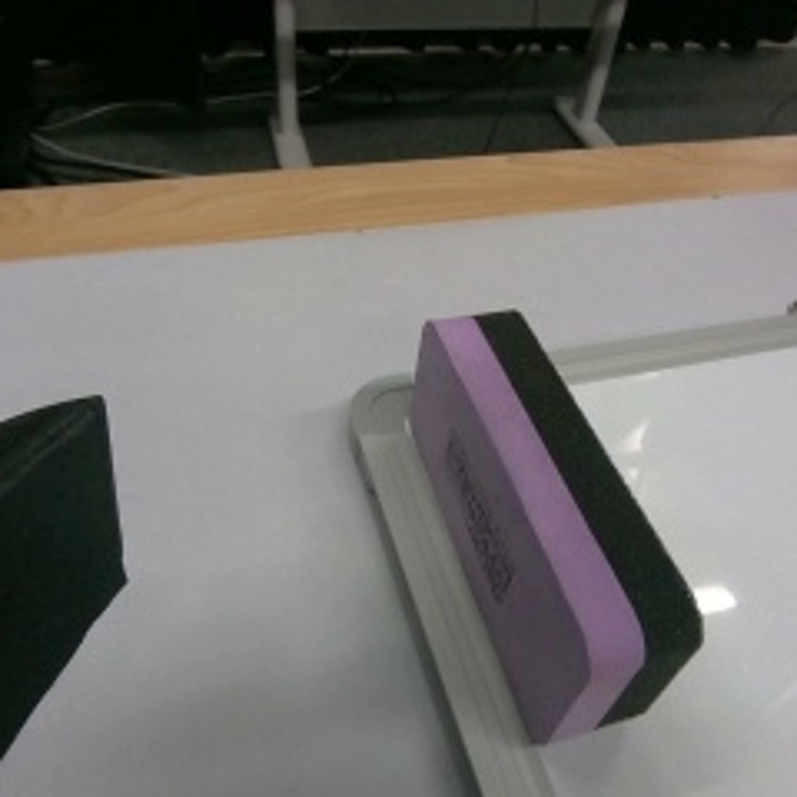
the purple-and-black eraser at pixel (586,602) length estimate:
11.0cm.
